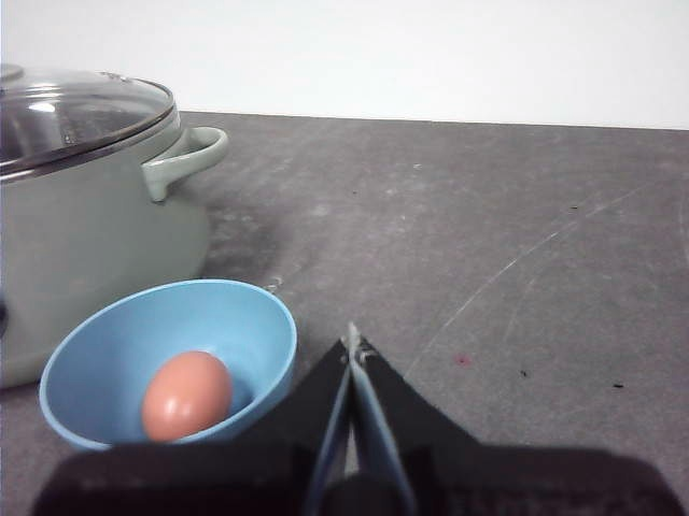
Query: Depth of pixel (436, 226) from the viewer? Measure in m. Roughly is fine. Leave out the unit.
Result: 0.46
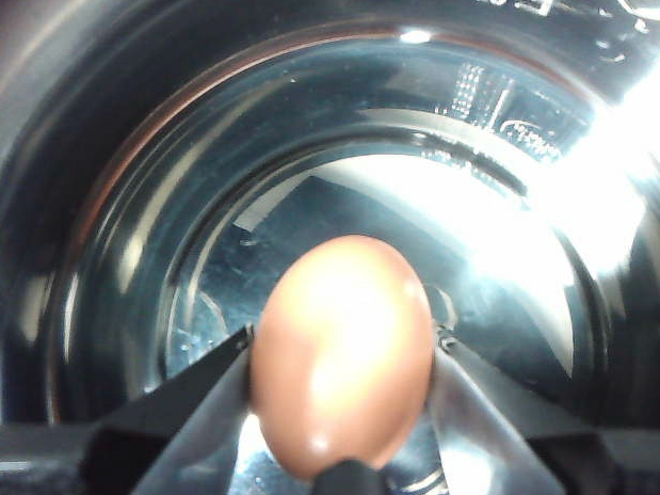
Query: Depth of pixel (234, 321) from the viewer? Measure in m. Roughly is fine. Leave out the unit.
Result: 0.16
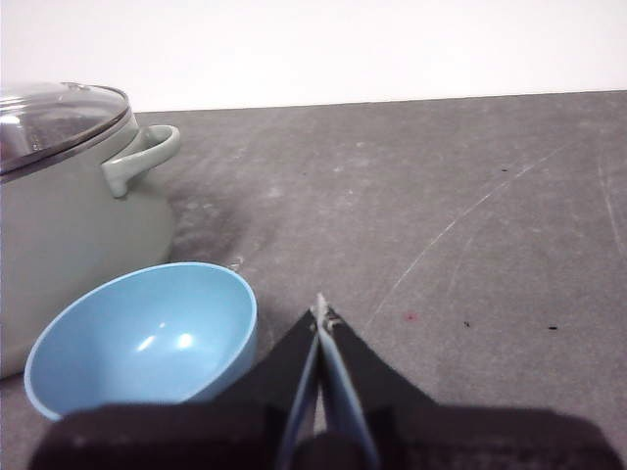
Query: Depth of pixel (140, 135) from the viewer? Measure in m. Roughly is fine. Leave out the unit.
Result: 0.32
